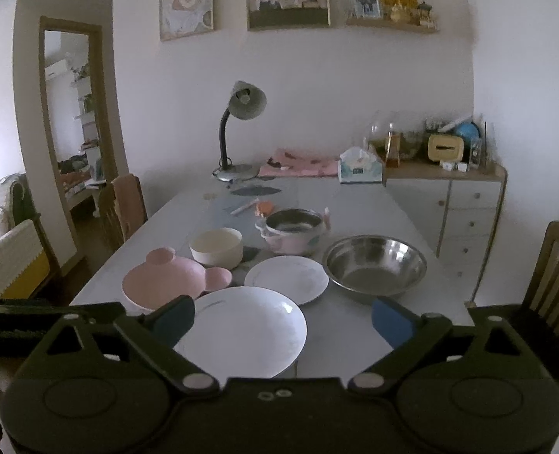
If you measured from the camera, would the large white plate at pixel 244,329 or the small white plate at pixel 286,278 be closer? The large white plate.
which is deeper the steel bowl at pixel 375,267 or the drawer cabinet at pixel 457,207 The drawer cabinet.
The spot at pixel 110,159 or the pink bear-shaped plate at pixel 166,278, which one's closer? The pink bear-shaped plate at pixel 166,278.
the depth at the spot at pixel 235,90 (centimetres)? Around 95.3 centimeters.
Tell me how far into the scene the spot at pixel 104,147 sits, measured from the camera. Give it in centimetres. Around 255.2 centimeters.
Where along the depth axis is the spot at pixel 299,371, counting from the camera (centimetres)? Around 36.0 centimeters.
